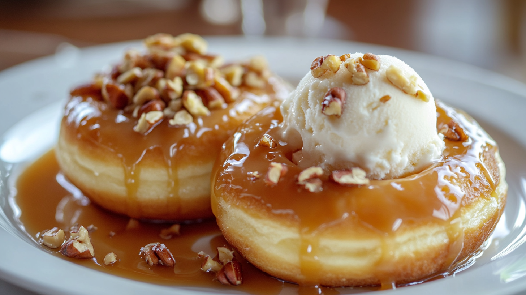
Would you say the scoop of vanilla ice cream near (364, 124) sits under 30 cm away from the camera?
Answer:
yes
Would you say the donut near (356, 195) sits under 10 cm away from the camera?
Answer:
no
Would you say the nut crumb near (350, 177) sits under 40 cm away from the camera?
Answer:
yes
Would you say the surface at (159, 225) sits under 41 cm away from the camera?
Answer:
yes
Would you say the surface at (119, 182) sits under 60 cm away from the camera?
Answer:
yes
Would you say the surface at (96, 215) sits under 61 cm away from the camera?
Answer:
yes
